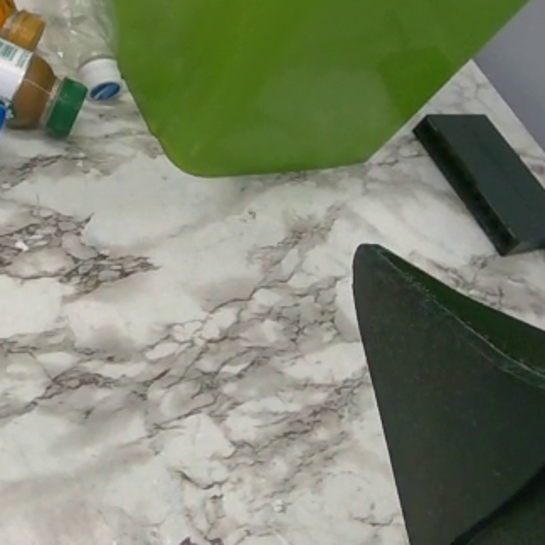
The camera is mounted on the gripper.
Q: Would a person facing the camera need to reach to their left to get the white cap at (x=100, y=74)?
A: no
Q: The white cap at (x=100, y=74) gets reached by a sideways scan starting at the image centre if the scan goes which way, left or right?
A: left
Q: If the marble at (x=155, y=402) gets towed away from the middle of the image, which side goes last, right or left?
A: right
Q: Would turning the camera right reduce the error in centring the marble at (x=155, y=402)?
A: no
